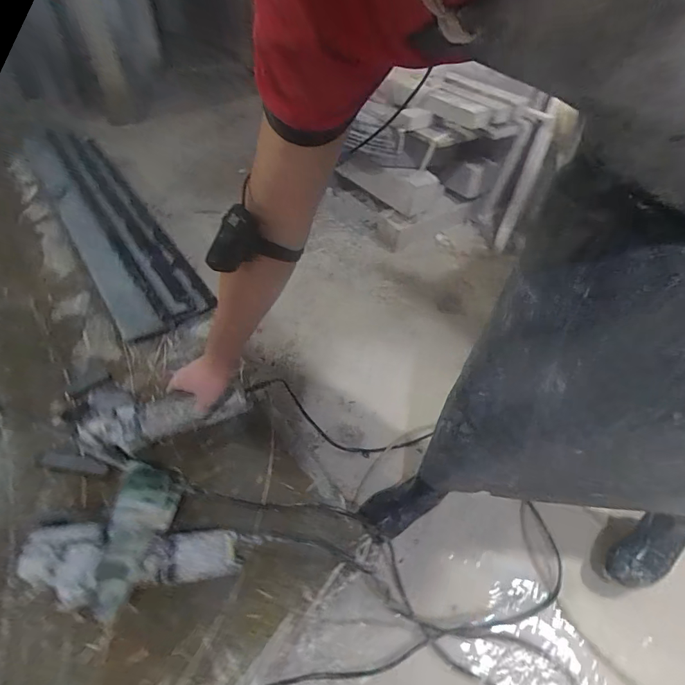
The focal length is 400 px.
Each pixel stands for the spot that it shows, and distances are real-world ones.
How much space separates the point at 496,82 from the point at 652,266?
135.4 cm

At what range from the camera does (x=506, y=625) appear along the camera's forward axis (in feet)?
2.599

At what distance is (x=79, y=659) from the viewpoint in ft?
1.629

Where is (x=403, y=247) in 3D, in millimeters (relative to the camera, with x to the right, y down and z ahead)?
(239, -376, 1584)

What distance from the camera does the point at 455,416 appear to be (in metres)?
0.642

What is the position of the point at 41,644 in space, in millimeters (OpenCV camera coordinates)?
(-371, 372, 496)

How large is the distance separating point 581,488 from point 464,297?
0.906 meters

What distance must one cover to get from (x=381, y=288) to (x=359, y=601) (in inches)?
39.91

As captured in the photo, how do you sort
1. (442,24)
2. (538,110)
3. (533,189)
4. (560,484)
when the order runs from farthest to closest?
(533,189) > (538,110) > (560,484) > (442,24)

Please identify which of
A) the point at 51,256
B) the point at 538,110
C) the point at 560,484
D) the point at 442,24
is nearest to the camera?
the point at 442,24

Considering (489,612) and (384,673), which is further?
(489,612)

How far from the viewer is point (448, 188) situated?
5.386 feet

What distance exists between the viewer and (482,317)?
56.92 inches

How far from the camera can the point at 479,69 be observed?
4.708ft

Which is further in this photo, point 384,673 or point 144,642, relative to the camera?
point 384,673

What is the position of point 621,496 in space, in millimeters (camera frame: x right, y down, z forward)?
(484, 267, 699)

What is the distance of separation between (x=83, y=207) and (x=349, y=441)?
100.8 centimetres

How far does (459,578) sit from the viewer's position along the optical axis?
33.39 inches

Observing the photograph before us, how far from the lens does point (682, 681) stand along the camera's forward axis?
29.70 inches

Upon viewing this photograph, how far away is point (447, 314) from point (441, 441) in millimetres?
788

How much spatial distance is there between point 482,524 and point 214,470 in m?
0.634

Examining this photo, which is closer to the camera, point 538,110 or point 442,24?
point 442,24

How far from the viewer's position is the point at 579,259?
0.432 m
